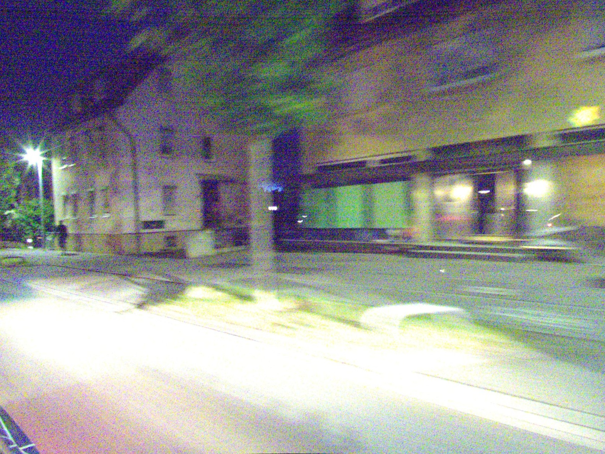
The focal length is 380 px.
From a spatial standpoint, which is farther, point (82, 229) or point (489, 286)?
point (82, 229)

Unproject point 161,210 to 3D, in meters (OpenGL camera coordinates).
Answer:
(-7.29, 0.85, -19.39)

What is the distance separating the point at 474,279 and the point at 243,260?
8.30m

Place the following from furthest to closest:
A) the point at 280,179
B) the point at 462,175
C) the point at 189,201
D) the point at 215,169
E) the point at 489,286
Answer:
1. the point at 215,169
2. the point at 189,201
3. the point at 280,179
4. the point at 462,175
5. the point at 489,286

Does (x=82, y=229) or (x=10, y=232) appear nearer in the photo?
(x=82, y=229)

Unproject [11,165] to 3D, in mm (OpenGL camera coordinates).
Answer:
(-15303, 3117, -19507)

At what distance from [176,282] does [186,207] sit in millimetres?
11619

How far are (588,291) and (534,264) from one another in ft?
9.95

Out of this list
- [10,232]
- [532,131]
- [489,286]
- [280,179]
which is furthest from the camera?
[10,232]

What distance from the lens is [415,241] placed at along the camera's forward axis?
1219 centimetres

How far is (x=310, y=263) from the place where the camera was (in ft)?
38.3

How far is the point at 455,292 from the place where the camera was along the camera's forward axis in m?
6.76

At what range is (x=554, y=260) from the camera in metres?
9.69

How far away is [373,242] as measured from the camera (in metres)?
12.8

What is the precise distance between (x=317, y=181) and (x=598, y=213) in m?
8.08

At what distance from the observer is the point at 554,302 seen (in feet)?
18.7

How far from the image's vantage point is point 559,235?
32.7ft

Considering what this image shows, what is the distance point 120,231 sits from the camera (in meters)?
17.9

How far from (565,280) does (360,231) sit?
773 centimetres

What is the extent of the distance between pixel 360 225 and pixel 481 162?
423cm

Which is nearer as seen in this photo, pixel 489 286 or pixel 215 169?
pixel 489 286

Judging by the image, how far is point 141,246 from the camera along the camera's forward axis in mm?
18507

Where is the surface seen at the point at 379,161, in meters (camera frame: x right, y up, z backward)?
(2.73, 2.27, -13.48)
